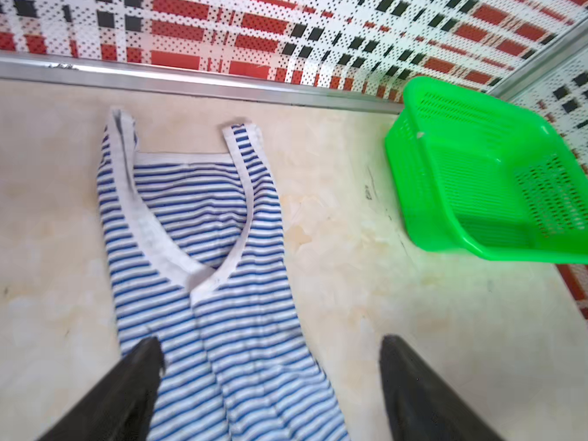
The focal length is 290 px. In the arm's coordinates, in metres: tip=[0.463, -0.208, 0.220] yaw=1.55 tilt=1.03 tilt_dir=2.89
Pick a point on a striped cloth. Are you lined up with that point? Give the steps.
Striped cloth: pixel (201, 288)
Spot straight below the gripper: (181, 364)
Gap right in the picture ≈ 0.011 m
Gap up in the picture ≈ 0.063 m
Picture right, in the arm's axes = (cos(yaw), sin(yaw)) = (cos(1.55), sin(1.55)) = (0.021, 1.000)
Picture up, in the arm's axes = (-sin(yaw), cos(yaw)) = (-1.000, 0.021)
Move = gap right · picture right + gap up · picture up = 0.011 · (0.021, 1.000) + 0.063 · (-1.000, 0.021) = (-0.063, 0.012) m
New position = tip + move = (0.463, -0.208) + (-0.063, 0.012) = (0.400, -0.196) m
Length of the move = √((-0.063)² + 0.012²) = 0.064 m
Lined up (within 0.02 m)? 0.064 ≥ 0.02, so no
